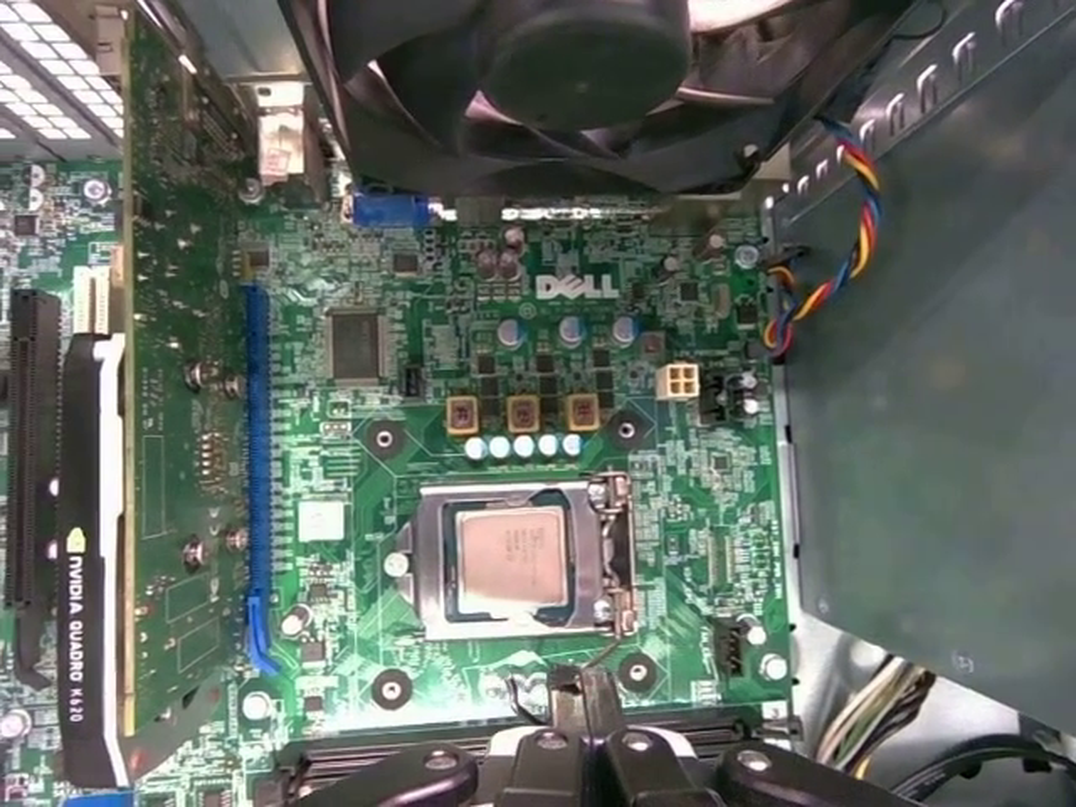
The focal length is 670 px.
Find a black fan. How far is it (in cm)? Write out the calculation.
Location: (454, 96)
Opposite edges: (323, 98), (829, 98)
Apparent size = 829 - 323 = 506 px
Physical size: about 9.3 cm
Depth = focal length * physical size / apparent size = 670 * 9.3 / 506 = 12.3 cm
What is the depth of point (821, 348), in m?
0.20
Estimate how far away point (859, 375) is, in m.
0.18
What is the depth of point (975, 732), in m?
0.23
